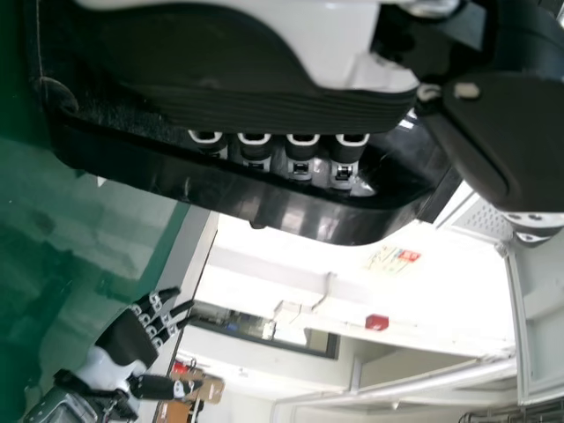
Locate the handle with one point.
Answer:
(274, 212)

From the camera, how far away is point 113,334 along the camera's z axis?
289mm

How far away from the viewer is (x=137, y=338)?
31.2 cm

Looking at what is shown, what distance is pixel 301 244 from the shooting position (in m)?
1.07
